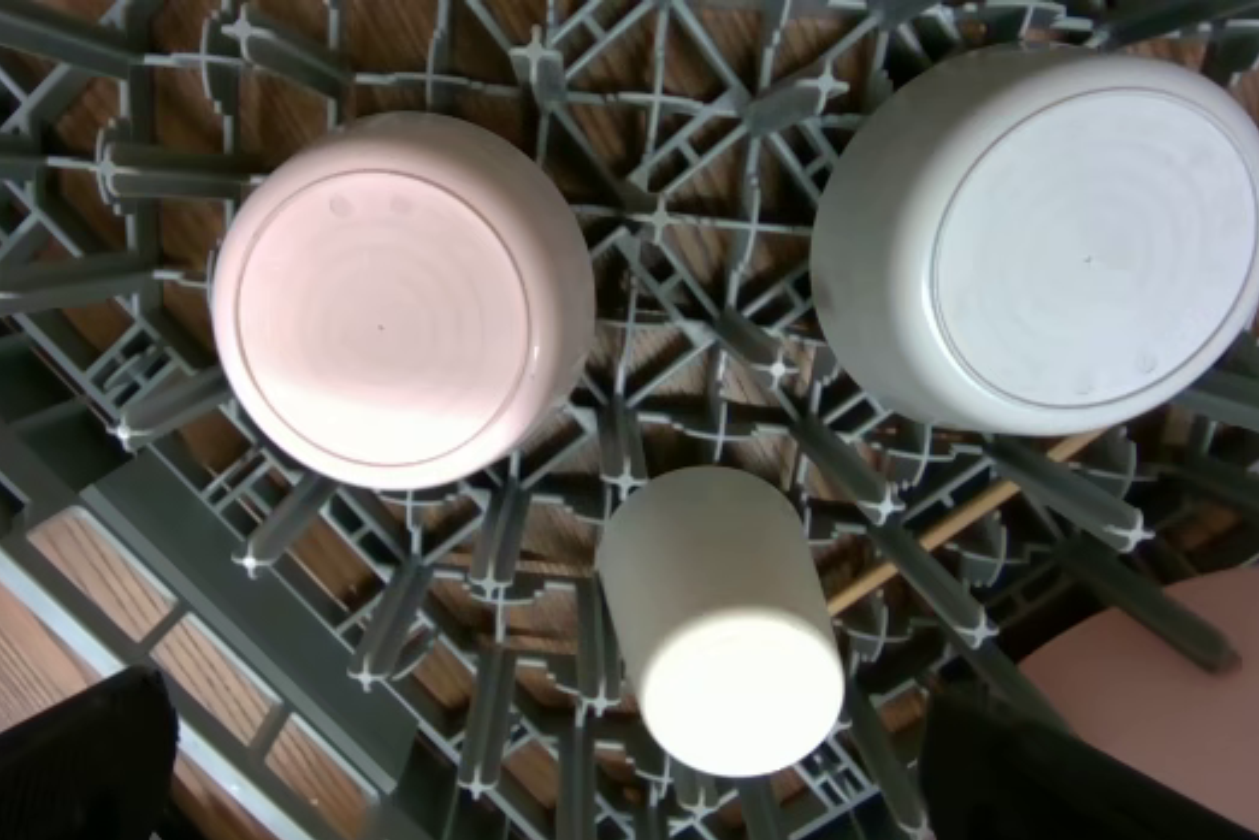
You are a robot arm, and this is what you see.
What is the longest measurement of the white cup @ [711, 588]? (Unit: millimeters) 98 millimeters
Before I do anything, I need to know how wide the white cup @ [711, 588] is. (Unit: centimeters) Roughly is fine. 6 centimeters
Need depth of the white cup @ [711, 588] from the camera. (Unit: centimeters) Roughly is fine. 22 centimeters
